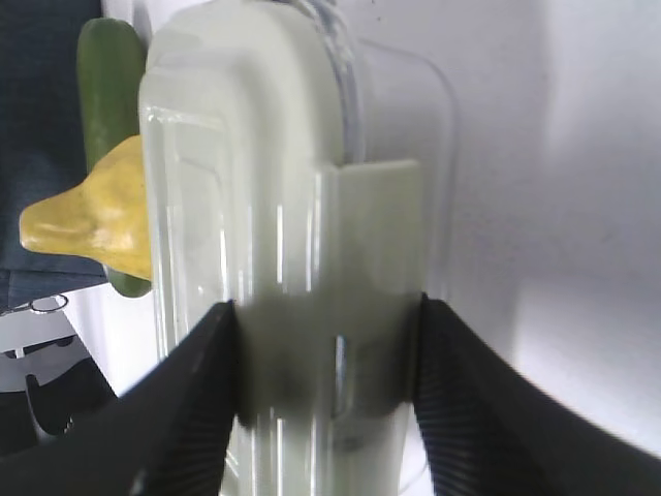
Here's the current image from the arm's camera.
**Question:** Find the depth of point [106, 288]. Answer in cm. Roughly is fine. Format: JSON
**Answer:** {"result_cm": 50}

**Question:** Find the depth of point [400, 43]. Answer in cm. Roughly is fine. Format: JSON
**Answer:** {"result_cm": 15}

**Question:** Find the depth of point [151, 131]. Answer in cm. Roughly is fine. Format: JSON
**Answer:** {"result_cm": 14}

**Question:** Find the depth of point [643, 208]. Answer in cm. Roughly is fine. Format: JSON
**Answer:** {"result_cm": 10}

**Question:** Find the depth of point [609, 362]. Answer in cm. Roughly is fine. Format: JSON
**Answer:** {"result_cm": 11}

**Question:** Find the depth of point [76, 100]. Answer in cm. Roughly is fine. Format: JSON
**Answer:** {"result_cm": 33}

